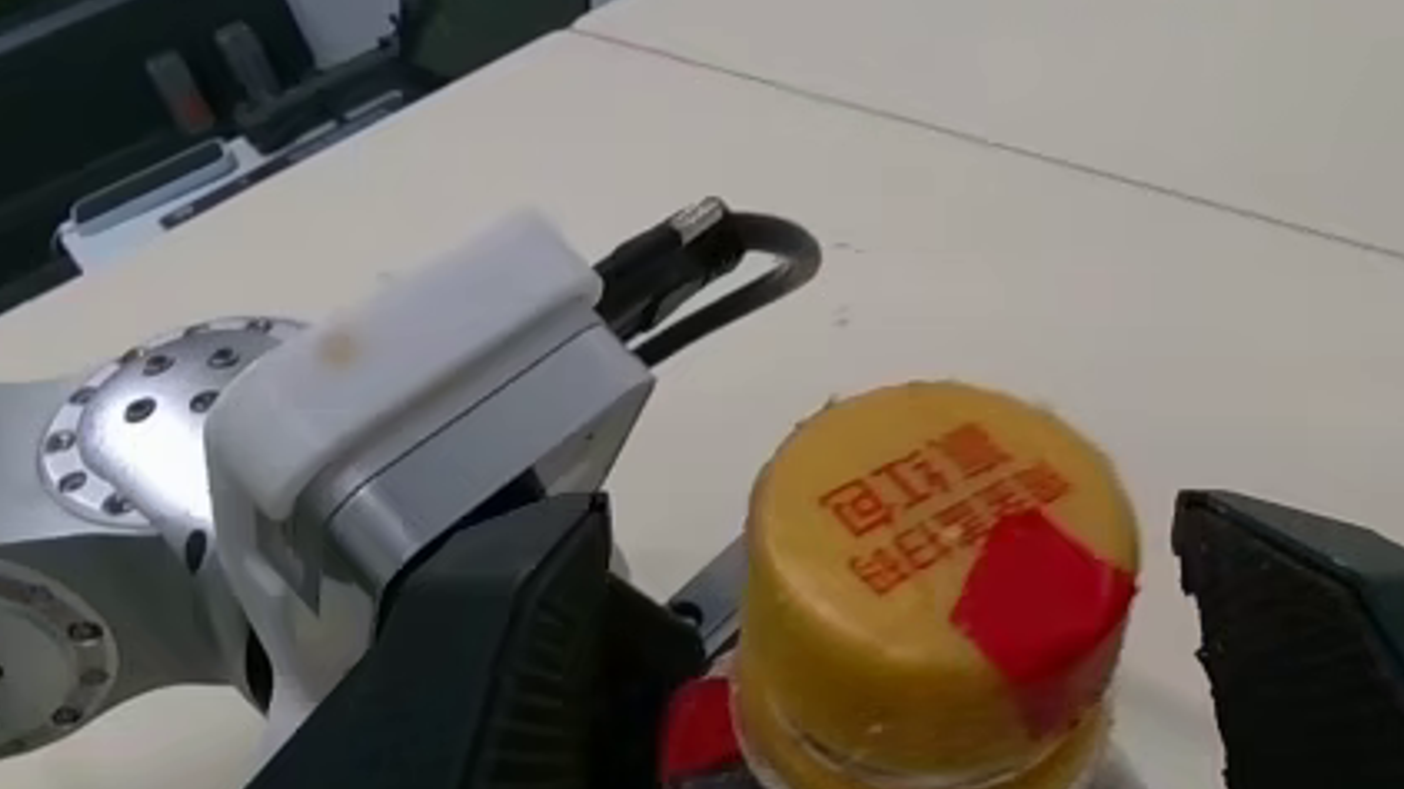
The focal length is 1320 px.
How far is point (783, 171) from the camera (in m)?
0.509
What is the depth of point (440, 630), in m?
0.076
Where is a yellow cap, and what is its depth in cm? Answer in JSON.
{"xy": [943, 540], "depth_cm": 8.6}
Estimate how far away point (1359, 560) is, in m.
0.081
